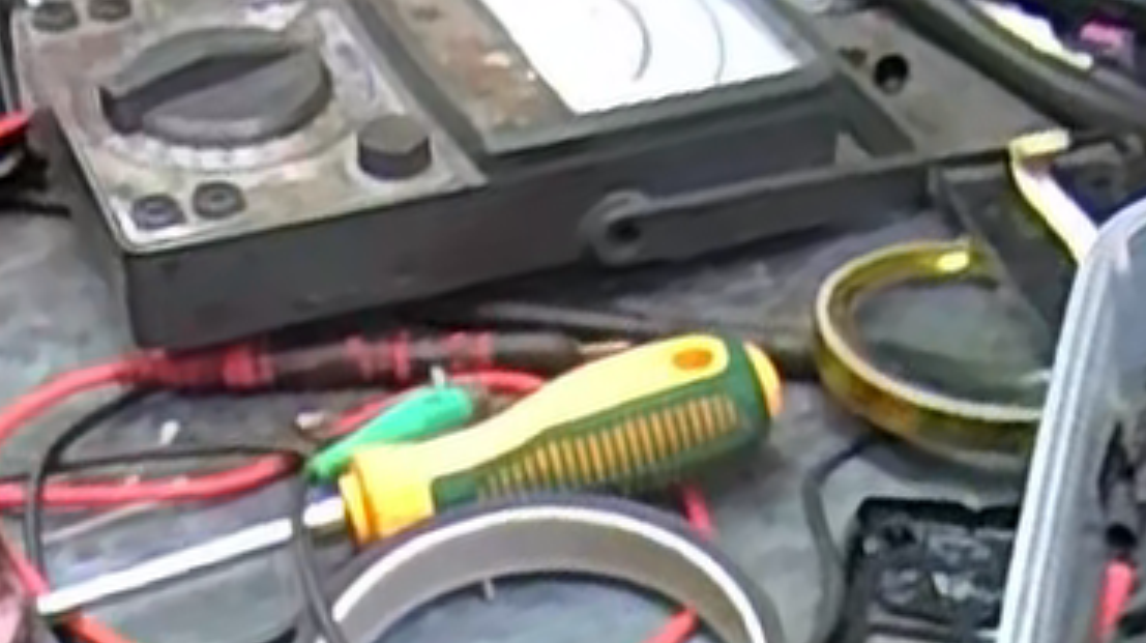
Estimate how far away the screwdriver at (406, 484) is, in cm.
43.2
